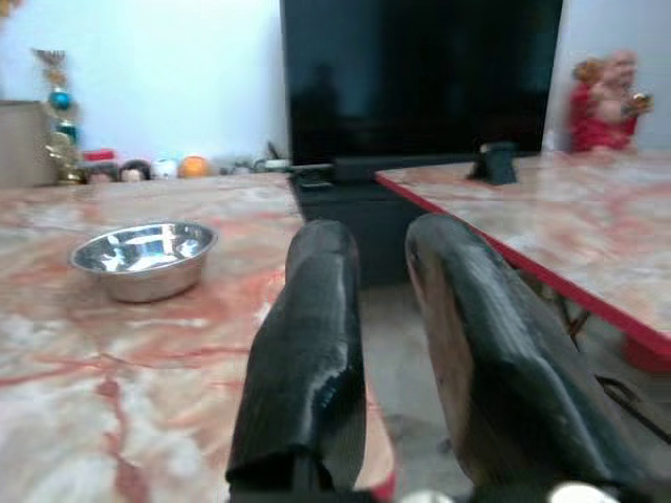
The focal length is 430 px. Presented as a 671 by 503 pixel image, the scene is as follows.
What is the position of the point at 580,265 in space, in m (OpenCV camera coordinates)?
(0.265, 0.020, 0.453)

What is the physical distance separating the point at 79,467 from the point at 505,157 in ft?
2.674

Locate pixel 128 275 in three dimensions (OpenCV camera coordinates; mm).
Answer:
(-189, 26, 388)

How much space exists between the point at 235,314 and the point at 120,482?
172 millimetres

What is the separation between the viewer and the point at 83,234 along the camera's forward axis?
23.84 inches

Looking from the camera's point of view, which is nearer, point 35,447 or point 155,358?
point 35,447

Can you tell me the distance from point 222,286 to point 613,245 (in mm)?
456

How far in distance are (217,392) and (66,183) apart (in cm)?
142.9

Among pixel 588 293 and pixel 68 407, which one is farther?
pixel 588 293

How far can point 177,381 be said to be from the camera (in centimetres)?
29.4

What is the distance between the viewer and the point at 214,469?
0.741 feet

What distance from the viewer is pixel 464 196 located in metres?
0.743

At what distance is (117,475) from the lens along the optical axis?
22.4 centimetres

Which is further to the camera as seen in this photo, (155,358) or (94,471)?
(155,358)

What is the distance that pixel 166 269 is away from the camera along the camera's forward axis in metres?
0.390

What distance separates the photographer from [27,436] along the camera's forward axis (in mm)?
251

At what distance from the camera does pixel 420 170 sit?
0.967 meters

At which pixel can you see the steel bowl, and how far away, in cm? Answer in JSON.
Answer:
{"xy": [143, 257], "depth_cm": 46.1}
